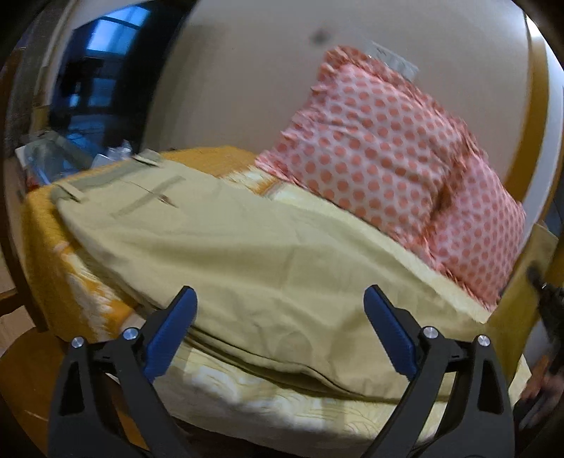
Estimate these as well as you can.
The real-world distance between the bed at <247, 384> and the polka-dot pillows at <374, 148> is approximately 53.4 centimeters.
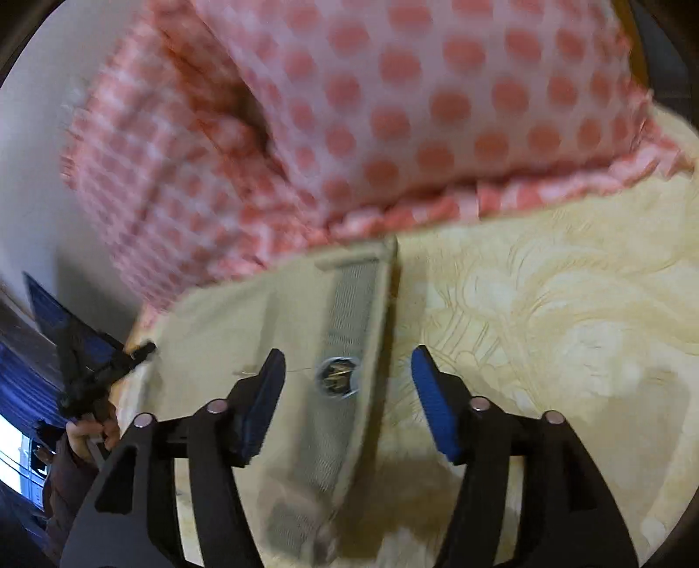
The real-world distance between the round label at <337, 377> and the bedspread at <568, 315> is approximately 14.1 centimeters.
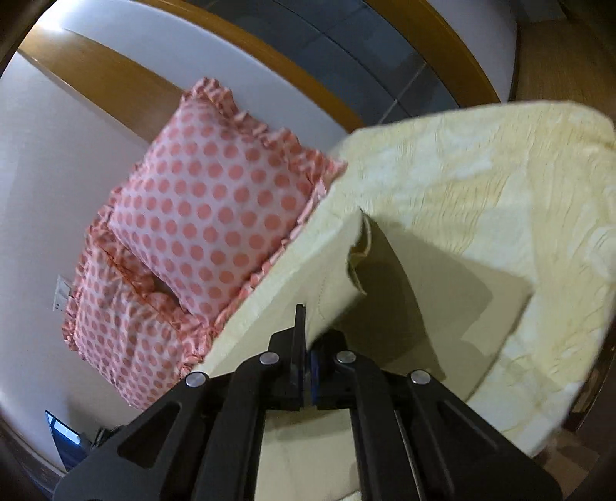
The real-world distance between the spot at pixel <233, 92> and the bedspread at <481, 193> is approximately 61.5 centimeters.
